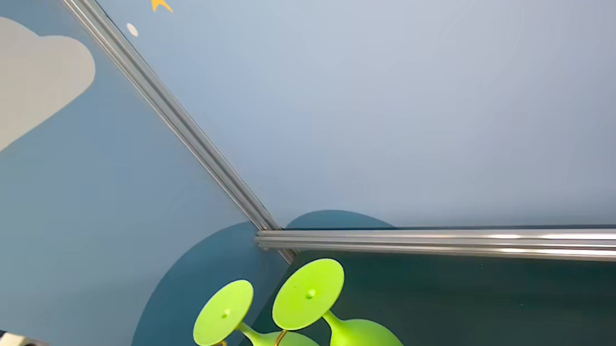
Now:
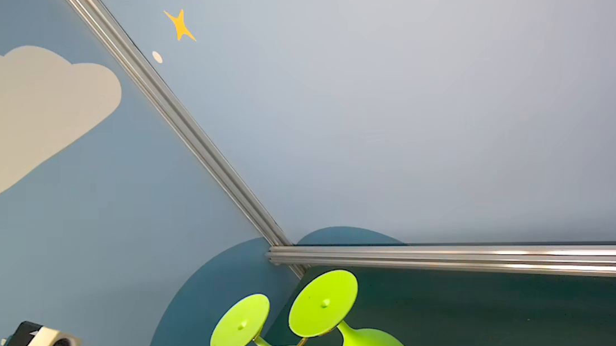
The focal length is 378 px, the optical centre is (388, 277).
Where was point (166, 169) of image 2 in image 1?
[146, 150]
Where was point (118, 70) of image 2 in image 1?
[90, 43]
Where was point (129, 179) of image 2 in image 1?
[107, 160]
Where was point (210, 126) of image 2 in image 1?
[192, 105]
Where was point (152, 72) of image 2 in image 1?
[127, 45]
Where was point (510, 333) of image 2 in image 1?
[502, 319]
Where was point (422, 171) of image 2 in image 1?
[413, 152]
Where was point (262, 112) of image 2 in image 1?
[246, 89]
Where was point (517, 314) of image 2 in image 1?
[510, 300]
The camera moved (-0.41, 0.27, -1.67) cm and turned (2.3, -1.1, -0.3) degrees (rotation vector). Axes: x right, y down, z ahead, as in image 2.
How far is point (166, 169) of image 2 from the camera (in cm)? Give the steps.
In image 1: (146, 150)
Lens distortion: small, but non-square pixels can throw off triangulation
Depth ≈ 77.8 cm
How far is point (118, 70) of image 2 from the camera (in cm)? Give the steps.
In image 1: (90, 43)
Lens distortion: small, but non-square pixels can throw off triangulation
Depth ≈ 70.4 cm
